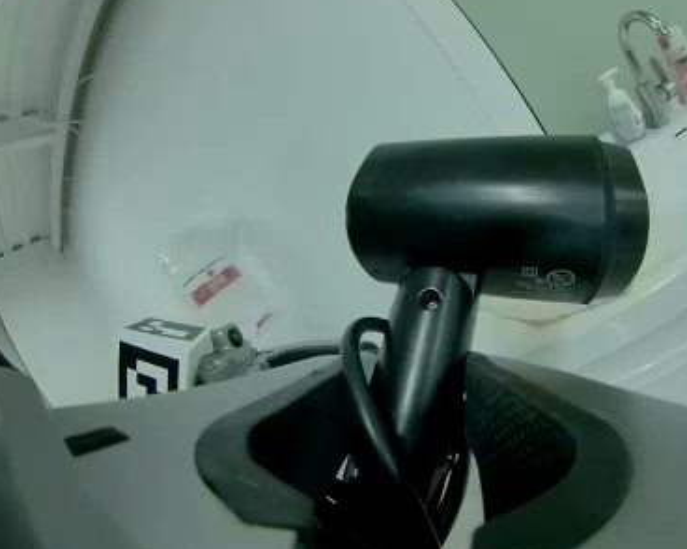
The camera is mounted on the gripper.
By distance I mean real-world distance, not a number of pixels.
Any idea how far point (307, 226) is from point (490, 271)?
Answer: roughly 91 cm
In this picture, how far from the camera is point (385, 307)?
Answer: roughly 99 cm
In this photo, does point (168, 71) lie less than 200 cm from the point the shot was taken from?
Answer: yep
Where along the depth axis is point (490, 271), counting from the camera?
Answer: roughly 10 cm
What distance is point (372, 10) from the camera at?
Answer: roughly 54 cm
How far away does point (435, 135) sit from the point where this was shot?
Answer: roughly 63 cm
